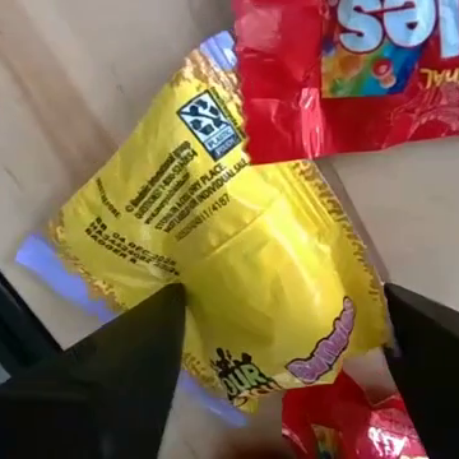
If something is placed just right of the yellow candy at <241, 256> in the picture, is it on the side of the yellow candy at <241, 256> that faces the red packet at <407, 64>?
(a) yes (b) no
Answer:
a
Moving the yellow candy at <241, 256> only sideways to close the gap with the red packet at <407, 64>, does it go right or left?
(a) left (b) right
Answer:
b
